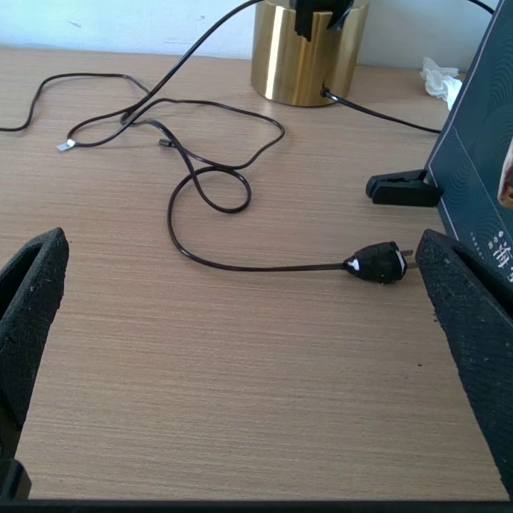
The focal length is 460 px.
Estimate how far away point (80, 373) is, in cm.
30.8
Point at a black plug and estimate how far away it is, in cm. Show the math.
Position in the image: (377, 264)
Endpoints: (378, 244), (378, 282)
Size in pixels = 282 − 244 = 38 px
True size ≈ 3.0 cm
Distance = focal length × true size / size in pixels = 460 × 3.0 / 38 = 36.3 cm
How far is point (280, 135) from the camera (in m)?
0.500
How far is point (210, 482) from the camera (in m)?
0.263
